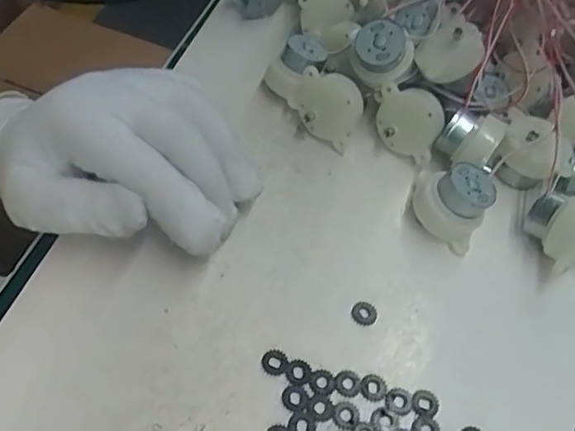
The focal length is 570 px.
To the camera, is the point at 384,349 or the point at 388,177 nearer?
the point at 384,349

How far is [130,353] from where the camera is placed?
0.224 meters

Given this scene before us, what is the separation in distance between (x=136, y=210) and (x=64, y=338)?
58 mm

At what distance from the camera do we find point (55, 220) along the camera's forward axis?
9.01 inches

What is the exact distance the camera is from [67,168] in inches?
9.26

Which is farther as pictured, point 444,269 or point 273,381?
point 444,269

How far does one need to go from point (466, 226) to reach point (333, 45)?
0.121 metres

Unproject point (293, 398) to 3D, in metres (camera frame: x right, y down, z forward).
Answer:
(0.002, 0.071, 0.224)

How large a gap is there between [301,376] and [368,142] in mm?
136

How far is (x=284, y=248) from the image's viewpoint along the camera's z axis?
0.267 m

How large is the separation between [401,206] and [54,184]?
0.164 m

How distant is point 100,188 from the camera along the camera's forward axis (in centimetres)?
22.7

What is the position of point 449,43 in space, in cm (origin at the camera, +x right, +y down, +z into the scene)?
(7.8, -8.3, 28.1)

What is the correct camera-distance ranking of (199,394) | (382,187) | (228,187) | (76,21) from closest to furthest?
(199,394) → (228,187) → (382,187) → (76,21)

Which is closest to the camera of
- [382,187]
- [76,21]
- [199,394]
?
[199,394]

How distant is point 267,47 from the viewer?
0.373 m

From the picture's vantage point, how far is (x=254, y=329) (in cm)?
24.0

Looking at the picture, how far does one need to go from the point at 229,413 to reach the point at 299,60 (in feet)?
0.583

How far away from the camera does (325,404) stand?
0.224 metres

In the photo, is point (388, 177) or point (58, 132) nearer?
point (58, 132)

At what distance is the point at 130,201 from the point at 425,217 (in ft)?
0.440

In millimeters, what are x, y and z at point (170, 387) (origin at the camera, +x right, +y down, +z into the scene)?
(-45, 66, 220)

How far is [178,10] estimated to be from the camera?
1.595 meters
